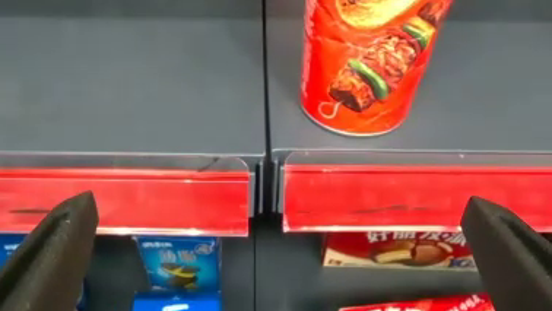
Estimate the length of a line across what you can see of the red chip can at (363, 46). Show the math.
Real span ≈ 6.2 cm
Edge pixels: (304, 44), (431, 50)
Apparent span = √((431 - 304)² + (50 - 44)²) = 127 px
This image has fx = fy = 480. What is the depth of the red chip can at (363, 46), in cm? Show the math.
Distance from the camera = focal length · real span / apparent span = 480 · 6.2 / 127 = 23.4 cm
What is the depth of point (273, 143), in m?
0.269
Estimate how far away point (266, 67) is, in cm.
31.1
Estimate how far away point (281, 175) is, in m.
0.269
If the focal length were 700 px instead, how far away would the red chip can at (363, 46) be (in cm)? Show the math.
Distance from the camera = focal length · real span / apparent span = 700 · 6.2 / 127 = 34.2 cm
